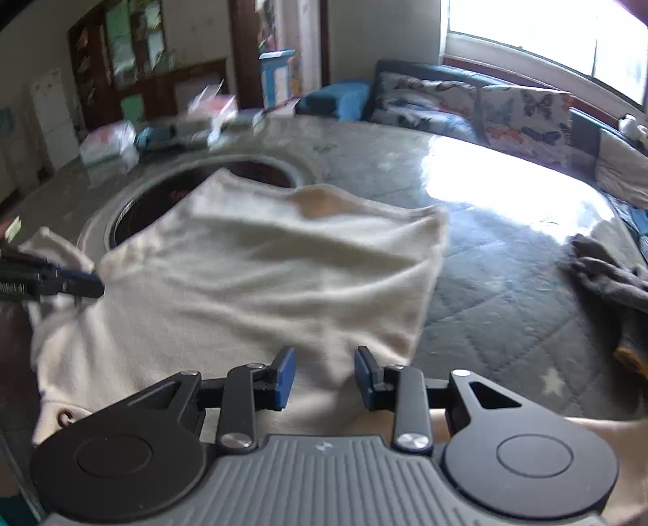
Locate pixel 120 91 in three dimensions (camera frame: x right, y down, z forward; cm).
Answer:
(-174.9, -162.2, 174.8)

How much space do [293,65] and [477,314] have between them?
443.5 centimetres

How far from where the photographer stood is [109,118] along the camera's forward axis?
9.250 feet

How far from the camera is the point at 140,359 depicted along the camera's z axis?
16.7 cm

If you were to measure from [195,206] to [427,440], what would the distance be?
309 millimetres

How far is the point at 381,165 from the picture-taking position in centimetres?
37.6

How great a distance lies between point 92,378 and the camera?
151mm

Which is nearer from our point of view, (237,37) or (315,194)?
(315,194)

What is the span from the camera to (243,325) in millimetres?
188

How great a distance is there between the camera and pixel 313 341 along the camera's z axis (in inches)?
6.87

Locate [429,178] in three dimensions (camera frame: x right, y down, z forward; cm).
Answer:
(13.3, -12.9, 35.1)

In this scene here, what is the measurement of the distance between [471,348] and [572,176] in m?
1.848

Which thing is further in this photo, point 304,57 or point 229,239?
point 304,57

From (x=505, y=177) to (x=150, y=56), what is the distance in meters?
3.663

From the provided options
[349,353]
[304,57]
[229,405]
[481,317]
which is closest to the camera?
[229,405]

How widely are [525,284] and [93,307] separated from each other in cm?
36.9

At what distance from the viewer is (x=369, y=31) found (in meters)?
1.498

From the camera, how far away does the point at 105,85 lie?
8.636 ft

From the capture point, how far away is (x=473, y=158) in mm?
410

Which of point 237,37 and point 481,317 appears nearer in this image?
point 481,317

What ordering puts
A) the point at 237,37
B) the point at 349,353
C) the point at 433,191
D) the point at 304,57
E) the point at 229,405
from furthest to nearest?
the point at 304,57 > the point at 237,37 > the point at 433,191 > the point at 349,353 > the point at 229,405

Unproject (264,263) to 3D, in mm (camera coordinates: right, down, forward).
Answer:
(-46, -13, 227)

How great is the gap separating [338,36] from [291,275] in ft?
7.182
